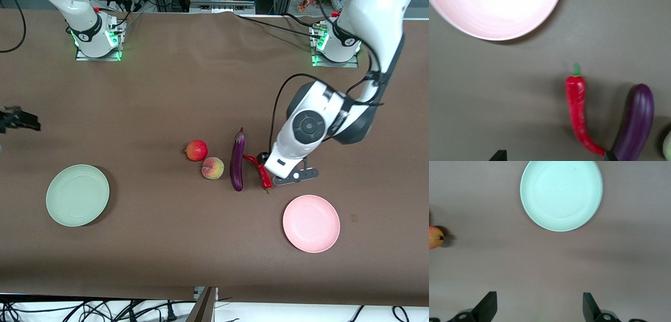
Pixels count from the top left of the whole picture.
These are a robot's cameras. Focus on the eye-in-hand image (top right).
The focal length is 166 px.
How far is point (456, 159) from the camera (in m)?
0.31
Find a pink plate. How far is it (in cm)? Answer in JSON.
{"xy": [493, 13], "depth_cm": 24.6}
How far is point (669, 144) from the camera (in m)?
0.25
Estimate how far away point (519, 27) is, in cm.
23.7
